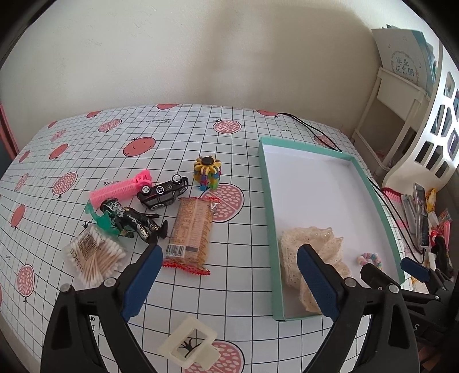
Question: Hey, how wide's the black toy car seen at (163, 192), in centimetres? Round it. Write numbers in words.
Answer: Three centimetres

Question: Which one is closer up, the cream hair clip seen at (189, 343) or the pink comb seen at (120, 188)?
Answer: The cream hair clip

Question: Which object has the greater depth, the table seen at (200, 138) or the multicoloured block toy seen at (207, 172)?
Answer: The table

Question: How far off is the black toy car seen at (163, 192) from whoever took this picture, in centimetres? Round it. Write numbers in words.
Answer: Twenty-two centimetres

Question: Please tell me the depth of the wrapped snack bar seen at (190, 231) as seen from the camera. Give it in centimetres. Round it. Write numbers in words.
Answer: Nineteen centimetres

